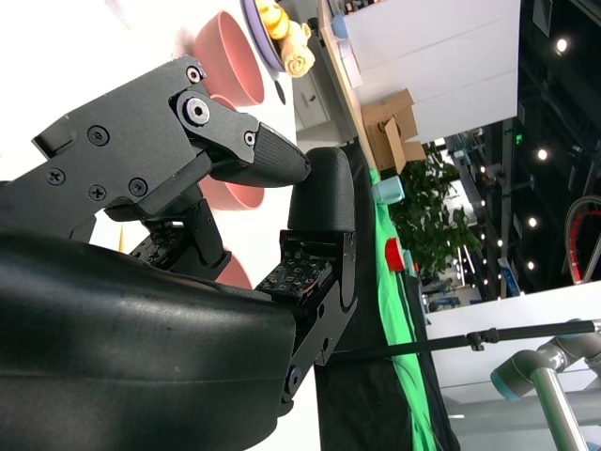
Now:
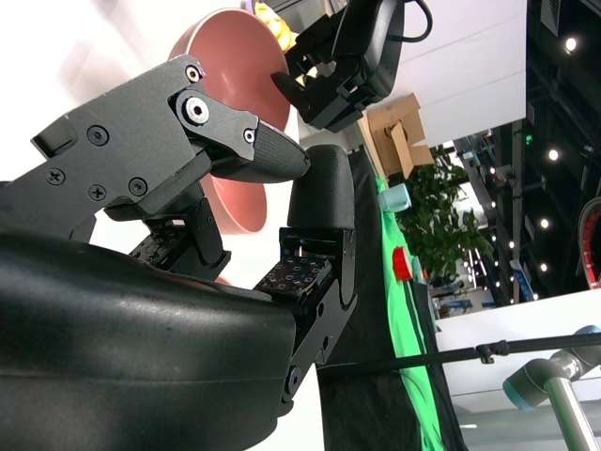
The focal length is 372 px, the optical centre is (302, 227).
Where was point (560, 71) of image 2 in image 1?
[550, 72]
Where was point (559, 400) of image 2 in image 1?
[544, 390]
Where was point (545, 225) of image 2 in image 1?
[532, 224]
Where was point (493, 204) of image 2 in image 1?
[483, 202]
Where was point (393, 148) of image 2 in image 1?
[387, 144]
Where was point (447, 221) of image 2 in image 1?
[438, 218]
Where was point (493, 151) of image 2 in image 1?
[484, 150]
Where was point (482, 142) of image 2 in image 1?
[473, 141]
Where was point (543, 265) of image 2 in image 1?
[530, 263]
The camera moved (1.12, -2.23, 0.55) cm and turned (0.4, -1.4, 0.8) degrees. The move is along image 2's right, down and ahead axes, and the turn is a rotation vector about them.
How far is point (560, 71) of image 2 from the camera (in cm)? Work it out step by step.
In image 1: (550, 72)
Lens distortion: small
Without the rotation = (550, 72) rotated by (-0.4, 1.4, -0.8) degrees = (560, 69)
Parallax in y = 69 - 71 = -2 px, too small to triangulate
Depth by eye: about 321.6 cm
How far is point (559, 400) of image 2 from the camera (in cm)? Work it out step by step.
In image 1: (544, 390)
Lens distortion: small
Without the rotation = (544, 390) rotated by (-0.4, 1.4, -0.8) degrees = (560, 392)
Parallax in y = 392 - 400 = -8 px, too small to triangulate
Depth by eye: about 124.2 cm
